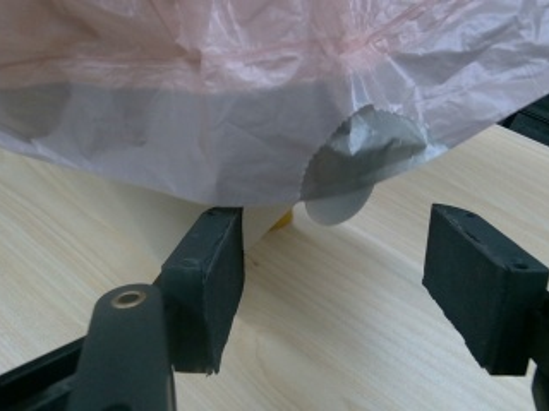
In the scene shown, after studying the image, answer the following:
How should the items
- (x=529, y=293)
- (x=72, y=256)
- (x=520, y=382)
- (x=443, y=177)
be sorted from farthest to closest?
(x=443, y=177)
(x=72, y=256)
(x=520, y=382)
(x=529, y=293)

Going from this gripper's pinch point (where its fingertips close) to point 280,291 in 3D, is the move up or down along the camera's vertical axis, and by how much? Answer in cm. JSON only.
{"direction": "down", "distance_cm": 5.7}

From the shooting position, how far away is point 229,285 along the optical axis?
84mm

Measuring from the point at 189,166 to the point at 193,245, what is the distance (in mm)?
24

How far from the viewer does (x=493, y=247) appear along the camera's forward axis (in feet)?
0.241

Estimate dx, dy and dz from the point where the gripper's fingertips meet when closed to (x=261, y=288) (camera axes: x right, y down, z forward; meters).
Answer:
(-0.027, 0.055, 0.166)

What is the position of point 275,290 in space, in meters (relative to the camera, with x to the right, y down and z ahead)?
(0.001, 0.063, 0.276)

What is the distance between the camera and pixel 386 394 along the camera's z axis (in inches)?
9.10

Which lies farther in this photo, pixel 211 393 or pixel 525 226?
pixel 525 226

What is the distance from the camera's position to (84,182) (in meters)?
0.341

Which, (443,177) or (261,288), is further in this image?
(443,177)

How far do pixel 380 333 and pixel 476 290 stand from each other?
7.75 inches

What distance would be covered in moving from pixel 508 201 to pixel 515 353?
0.311m

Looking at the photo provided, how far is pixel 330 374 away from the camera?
23.9 centimetres

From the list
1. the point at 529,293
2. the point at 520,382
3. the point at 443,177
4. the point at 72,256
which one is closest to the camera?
the point at 529,293

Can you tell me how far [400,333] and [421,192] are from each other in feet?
0.452

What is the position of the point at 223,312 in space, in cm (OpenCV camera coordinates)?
(-1.1, 2.3, 8.1)

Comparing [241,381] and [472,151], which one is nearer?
[241,381]

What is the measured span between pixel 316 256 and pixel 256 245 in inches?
1.91

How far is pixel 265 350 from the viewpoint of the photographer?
0.250m

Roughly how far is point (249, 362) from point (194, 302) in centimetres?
19.3

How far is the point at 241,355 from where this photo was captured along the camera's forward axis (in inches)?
9.76

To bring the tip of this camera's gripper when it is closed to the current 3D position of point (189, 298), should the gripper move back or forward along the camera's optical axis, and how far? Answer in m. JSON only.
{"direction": "back", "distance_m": 0.040}

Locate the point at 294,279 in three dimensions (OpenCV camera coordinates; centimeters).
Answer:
(1.5, 5.6, 28.1)

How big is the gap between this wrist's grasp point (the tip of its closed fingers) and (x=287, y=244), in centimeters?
19.2

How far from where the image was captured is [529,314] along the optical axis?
0.221ft

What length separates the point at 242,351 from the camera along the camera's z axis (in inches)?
9.80
